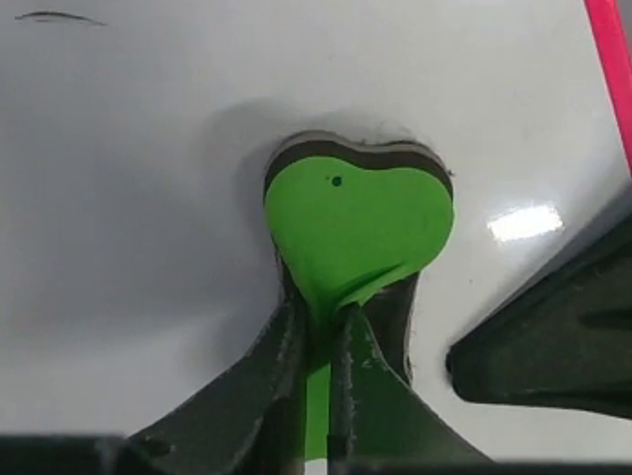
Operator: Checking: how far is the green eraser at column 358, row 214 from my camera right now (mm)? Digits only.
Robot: 134
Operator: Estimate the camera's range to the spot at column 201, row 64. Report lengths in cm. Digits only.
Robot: 14.0
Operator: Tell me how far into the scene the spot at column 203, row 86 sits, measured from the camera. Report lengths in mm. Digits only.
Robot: 141
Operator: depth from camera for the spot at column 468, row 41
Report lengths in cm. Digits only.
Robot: 13.5
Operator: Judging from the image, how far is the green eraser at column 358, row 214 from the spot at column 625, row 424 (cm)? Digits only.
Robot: 9.4
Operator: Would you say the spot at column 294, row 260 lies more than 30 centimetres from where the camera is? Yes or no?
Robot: no
